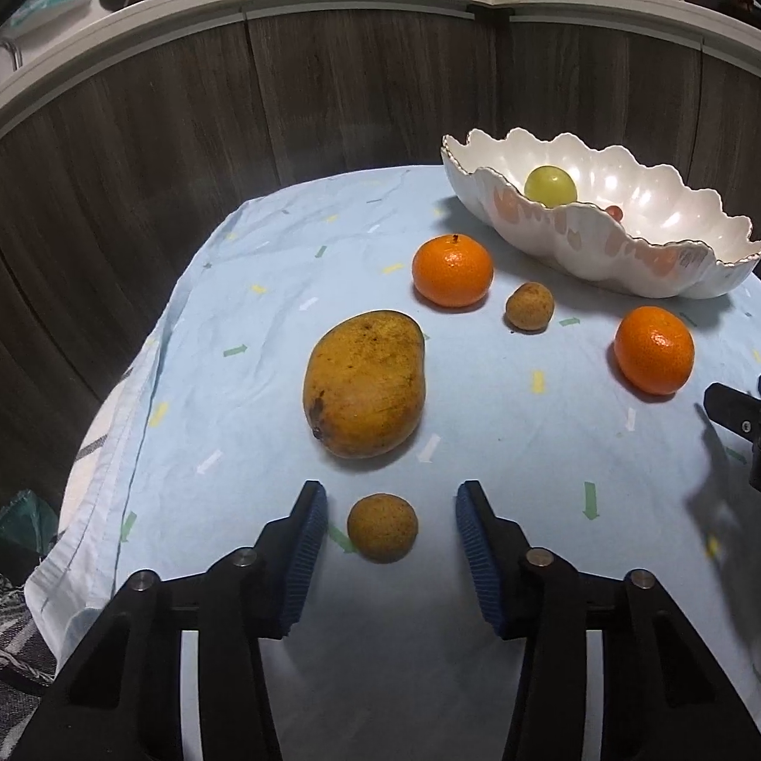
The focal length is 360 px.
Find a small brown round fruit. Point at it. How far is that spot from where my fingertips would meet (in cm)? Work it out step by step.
Where the fingertips would meet: at (390, 491), depth ≈ 13.1 cm
Small brown round fruit: at (383, 526), depth ≈ 10.6 cm
Forward = object depth - fingertip depth = 10.6 - 13.1 = -2.5 cm
Right of the fingertips ≈ -0.2 cm
Down from the fingertips ≈ 0.5 cm
Straight-line distance = √(forward² + right² + down²) = √((-2.5)² + (-0.2)² + 0.5²) = 2.6 cm
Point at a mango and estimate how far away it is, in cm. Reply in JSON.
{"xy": [364, 392], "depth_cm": 12.0}
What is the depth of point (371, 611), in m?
0.102
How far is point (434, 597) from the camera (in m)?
0.103
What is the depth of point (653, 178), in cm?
25.4
